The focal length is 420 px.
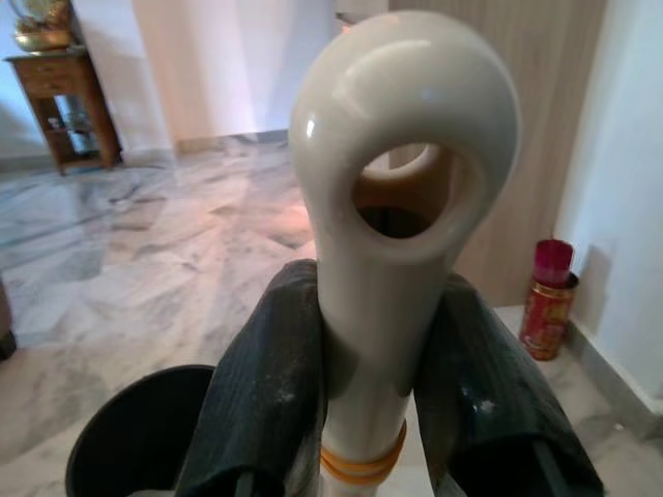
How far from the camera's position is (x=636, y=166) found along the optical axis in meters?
0.82

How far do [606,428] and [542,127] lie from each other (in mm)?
670

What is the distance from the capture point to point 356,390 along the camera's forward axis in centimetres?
8.0

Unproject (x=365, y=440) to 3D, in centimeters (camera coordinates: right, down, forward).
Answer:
(0.7, 4.4, 9.5)

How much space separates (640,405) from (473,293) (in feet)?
3.38

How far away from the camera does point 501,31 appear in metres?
0.86

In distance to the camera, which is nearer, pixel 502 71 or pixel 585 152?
pixel 502 71

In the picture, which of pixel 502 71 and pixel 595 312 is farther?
pixel 595 312

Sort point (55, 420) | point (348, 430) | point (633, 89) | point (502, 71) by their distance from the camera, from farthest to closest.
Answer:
point (55, 420) → point (633, 89) → point (348, 430) → point (502, 71)

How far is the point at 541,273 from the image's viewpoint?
960 mm

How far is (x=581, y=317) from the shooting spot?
1028 millimetres

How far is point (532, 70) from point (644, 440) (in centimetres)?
80.6

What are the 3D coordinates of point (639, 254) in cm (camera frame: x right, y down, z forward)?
(60.0, 1.7, 83.2)

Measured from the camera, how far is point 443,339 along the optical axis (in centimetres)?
6.9

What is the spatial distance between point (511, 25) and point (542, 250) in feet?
1.58

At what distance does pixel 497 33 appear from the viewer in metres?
0.86

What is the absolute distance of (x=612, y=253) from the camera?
90.1 cm

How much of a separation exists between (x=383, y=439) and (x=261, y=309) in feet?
0.15

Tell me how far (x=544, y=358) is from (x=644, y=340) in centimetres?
25.9

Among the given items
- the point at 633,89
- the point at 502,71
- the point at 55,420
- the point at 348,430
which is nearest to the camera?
the point at 502,71

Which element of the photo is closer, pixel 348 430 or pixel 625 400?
pixel 348 430

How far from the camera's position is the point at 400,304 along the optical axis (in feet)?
0.21

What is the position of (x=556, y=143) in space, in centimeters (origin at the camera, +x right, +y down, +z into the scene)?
(51.4, -23.8, 98.0)
